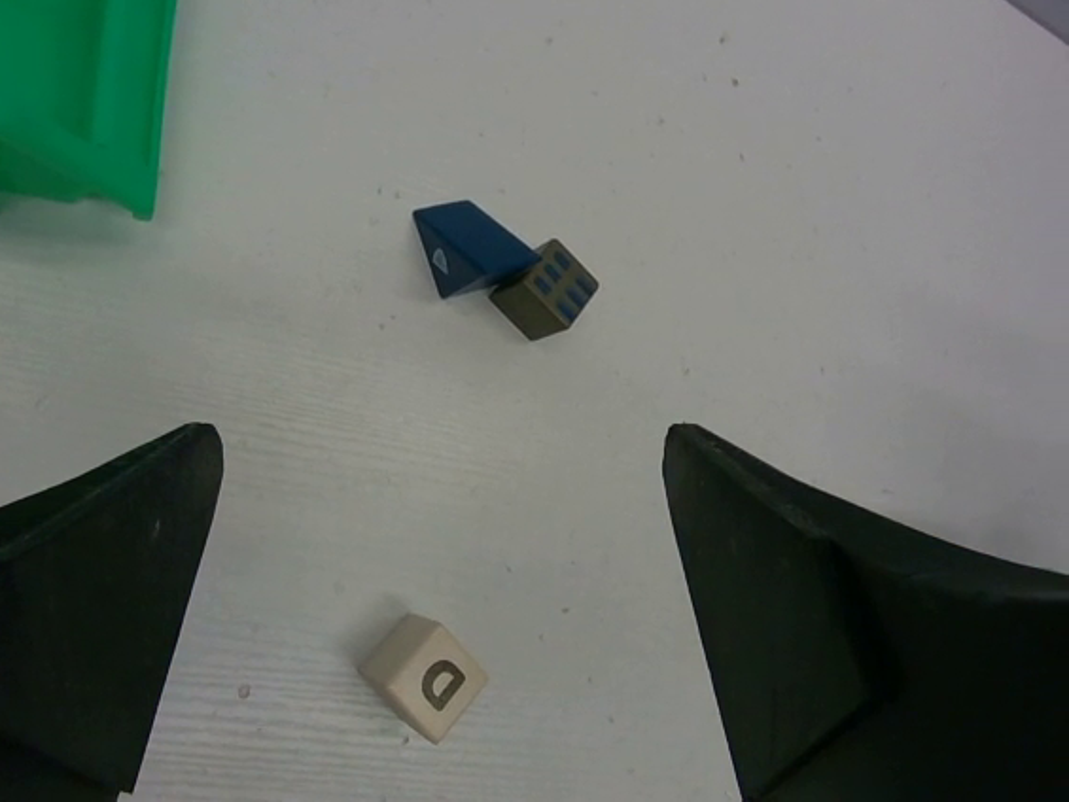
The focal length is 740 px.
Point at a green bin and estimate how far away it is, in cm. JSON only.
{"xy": [16, 12], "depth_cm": 26.2}
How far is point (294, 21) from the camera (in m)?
0.312
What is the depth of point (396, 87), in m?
0.328
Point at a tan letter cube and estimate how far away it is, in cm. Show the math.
Pixel: (419, 668)
Opposite edges: (388, 637), (463, 712)
Size in the image = √((463 - 388)² + (712 - 637)²) = 106 px
True size ≈ 3.8 cm
Depth = focal length × true size / size in the image = 740 × 3.8 / 106 = 26.5 cm
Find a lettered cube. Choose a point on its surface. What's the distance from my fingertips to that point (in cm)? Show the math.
Where the fingertips would meet: pixel (434, 475), depth ≈ 14.8 cm
Lettered cube: pixel (549, 296), depth ≈ 30.9 cm
Forward = object depth - fingertip depth = 30.9 - 14.8 = 16.1 cm
Right of the fingertips ≈ 3.9 cm
Down from the fingertips ≈ -4.9 cm
Straight-line distance = √(forward² + right² + down²) = √(16.1² + 3.9² + (-4.9)²) = 17.3 cm
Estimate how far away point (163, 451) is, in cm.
12.6
